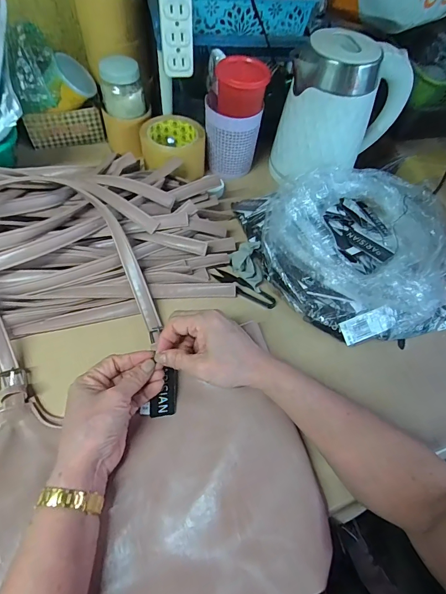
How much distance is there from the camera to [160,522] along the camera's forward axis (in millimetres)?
336

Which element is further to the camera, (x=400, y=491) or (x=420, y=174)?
(x=420, y=174)

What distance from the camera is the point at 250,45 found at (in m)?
0.522

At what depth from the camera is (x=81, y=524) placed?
0.290 meters

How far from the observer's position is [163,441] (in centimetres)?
36.8

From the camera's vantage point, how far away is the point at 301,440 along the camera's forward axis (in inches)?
14.61

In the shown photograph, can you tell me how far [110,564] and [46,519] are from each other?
0.083 m

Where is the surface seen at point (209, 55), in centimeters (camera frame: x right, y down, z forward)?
(-1.9, -36.1, 51.5)

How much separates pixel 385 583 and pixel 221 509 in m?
0.259

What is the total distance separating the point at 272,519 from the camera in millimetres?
334

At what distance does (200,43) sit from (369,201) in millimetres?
352

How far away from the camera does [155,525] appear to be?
334mm

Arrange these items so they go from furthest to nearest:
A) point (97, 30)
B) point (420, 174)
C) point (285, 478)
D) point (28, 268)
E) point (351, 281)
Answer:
point (420, 174) > point (97, 30) > point (28, 268) > point (351, 281) > point (285, 478)

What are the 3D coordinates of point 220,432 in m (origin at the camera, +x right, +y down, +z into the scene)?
(-0.001, 0.140, 0.371)

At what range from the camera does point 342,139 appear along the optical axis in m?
0.521

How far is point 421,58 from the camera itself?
0.693 meters

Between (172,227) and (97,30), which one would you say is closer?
(172,227)

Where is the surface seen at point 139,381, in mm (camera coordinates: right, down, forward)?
(-84, 85, 366)

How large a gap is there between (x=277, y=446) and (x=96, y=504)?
0.568 ft

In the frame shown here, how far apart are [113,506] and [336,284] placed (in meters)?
0.321

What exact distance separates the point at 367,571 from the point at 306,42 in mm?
699

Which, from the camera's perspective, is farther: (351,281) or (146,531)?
(351,281)

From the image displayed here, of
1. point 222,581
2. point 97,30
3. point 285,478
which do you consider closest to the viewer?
point 222,581
